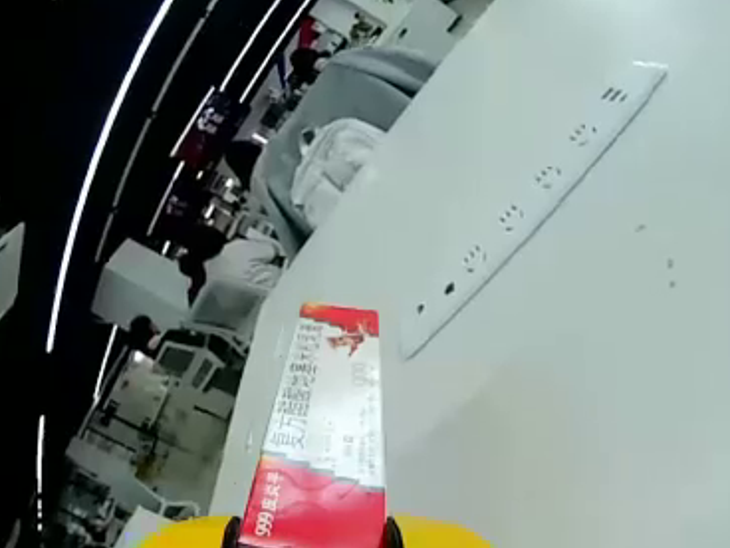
- Quick one: depth of pixel 568,110? Give it in centimeters.
- The camera is separated from pixel 568,110 by 30cm.
- Depth estimate for pixel 203,425, please. Give it in centimeters.
- From the look of it, pixel 203,425 is 416cm from the camera.
- State how much farther from the camera pixel 209,296 is than pixel 365,537. Give it in centimeters.
- Depth-wise, pixel 209,296 exceeds pixel 365,537 by 201cm.
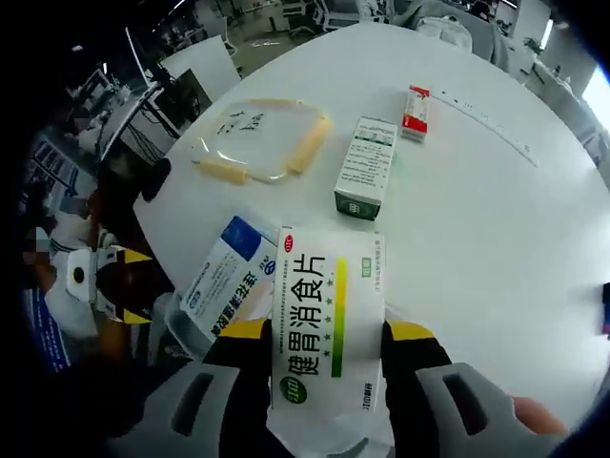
- Quick one: depth of pixel 443,237? Give it in centimeters.
- The camera is separated from pixel 443,237 by 22cm.
- Depth estimate for pixel 462,143, please. Give it in centimeters.
- From the look of it, pixel 462,143 is 26cm from the camera.
- State how much farther from the camera pixel 216,202 is than pixel 320,400. Give it in centimeters.
- Depth-wise, pixel 216,202 exceeds pixel 320,400 by 19cm.
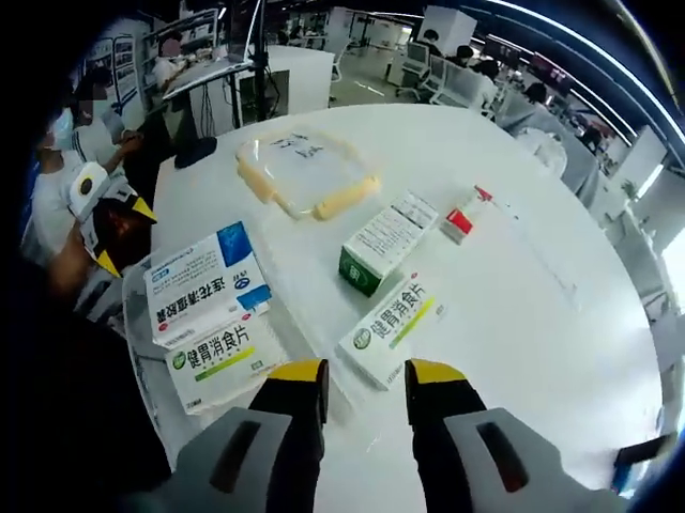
- Quick one: depth of pixel 465,389? Give it in centimeters.
- The camera is separated from pixel 465,389 by 8cm.
- Depth estimate for pixel 534,197, please. Give it in centimeters.
- From the look of it, pixel 534,197 is 46cm from the camera.
- State how much farther from the camera pixel 349,68 is than pixel 223,379. Give it in centimeters.
- Depth-wise, pixel 349,68 exceeds pixel 223,379 by 305cm.
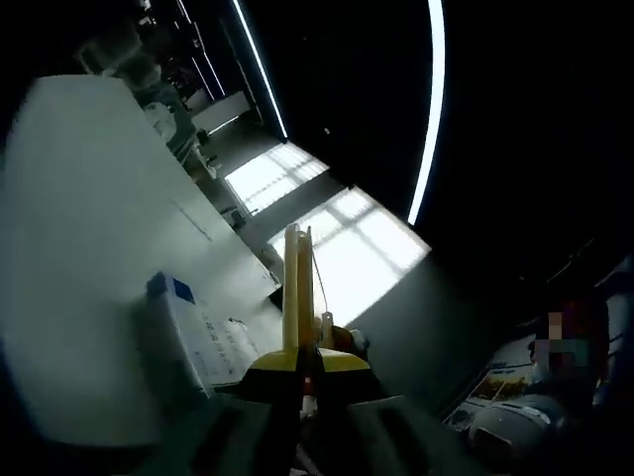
- Quick one: depth of pixel 244,185? Give it in centimeters.
- The camera is separated from pixel 244,185 by 402cm.
- Depth estimate for pixel 403,267, please. Give it in centimeters.
- From the look of it, pixel 403,267 is 260cm from the camera.
- State how much farther from the camera pixel 309,220 is than pixel 381,353. Give it in centimeters.
- Depth-wise, pixel 309,220 exceeds pixel 381,353 by 117cm.
